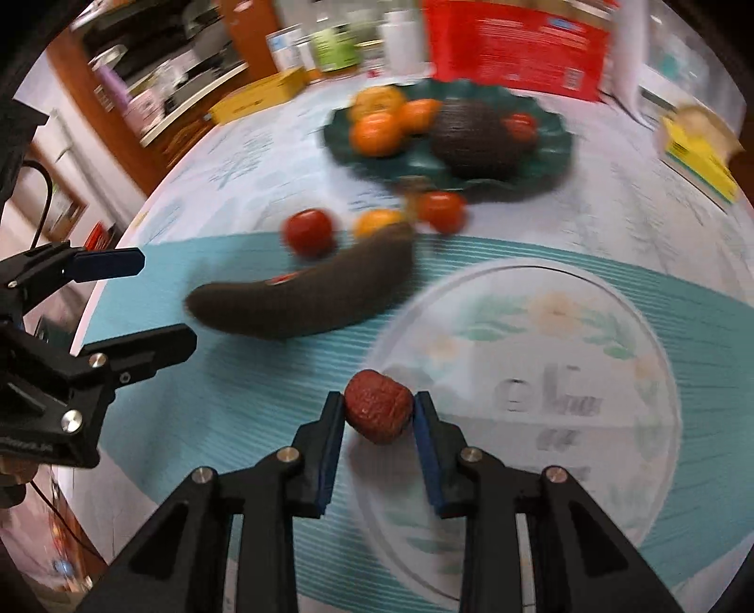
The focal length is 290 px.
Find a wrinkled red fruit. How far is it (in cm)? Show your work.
Position in the image: (378, 405)
Opposite edges: (345, 389), (405, 424)
Apparent size = sqrt((405 - 345)^2 + (424 - 389)^2) = 69 px
Physical size ≈ 2.7 cm
Distance = focal length * physical size / apparent size = 290 * 2.7 / 69 = 11.3 cm
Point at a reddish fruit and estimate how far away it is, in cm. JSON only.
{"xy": [307, 233], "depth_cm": 16.9}
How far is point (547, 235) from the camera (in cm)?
16.2
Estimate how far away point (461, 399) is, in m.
0.132
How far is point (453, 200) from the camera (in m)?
0.159
